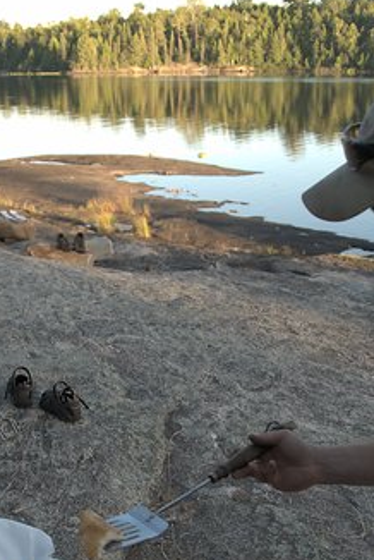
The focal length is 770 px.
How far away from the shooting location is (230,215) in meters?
20.0

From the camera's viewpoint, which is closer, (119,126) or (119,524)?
(119,524)

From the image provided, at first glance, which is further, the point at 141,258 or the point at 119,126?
the point at 119,126

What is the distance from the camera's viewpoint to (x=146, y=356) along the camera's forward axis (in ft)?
20.3

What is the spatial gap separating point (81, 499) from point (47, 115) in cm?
4789

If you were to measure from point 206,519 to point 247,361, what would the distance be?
95.5 inches

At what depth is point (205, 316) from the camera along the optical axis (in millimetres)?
7839

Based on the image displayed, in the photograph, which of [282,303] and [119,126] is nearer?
[282,303]

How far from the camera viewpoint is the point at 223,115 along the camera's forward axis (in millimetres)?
48193

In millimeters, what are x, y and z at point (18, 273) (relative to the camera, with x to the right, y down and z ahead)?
(-1817, -66, 8229)

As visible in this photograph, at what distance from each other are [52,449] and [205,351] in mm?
2331

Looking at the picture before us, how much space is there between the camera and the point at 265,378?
6.13 meters

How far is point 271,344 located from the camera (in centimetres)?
720

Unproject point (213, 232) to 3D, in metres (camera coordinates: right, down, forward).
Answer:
(0.58, -1.02, 17.26)

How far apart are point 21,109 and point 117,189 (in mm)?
34864

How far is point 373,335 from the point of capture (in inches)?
334

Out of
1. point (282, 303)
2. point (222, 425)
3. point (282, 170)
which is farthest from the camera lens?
point (282, 170)

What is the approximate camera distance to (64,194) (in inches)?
840

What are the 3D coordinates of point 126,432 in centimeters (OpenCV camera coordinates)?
(-38, 95, 476)

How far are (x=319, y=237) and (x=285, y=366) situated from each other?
1158 centimetres

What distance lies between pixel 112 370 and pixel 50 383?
56 centimetres

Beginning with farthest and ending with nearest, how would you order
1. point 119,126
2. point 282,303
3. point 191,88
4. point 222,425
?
point 191,88
point 119,126
point 282,303
point 222,425

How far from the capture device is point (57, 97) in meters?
65.3
